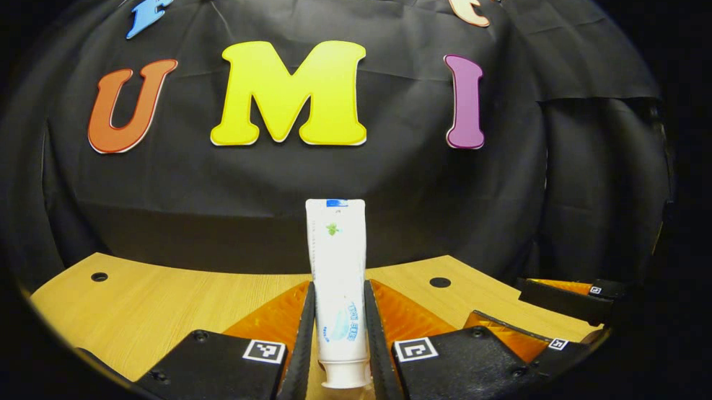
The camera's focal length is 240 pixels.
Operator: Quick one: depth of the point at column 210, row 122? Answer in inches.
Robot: 15.8 inches
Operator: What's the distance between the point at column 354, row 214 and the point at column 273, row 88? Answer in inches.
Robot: 17.5 inches
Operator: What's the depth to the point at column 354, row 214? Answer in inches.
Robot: 5.2 inches
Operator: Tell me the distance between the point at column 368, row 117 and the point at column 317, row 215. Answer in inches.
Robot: 16.9 inches
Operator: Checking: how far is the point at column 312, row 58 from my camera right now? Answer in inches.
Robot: 17.2 inches
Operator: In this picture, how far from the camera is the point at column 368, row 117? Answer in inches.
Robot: 19.4 inches
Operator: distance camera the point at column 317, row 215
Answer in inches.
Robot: 5.0 inches
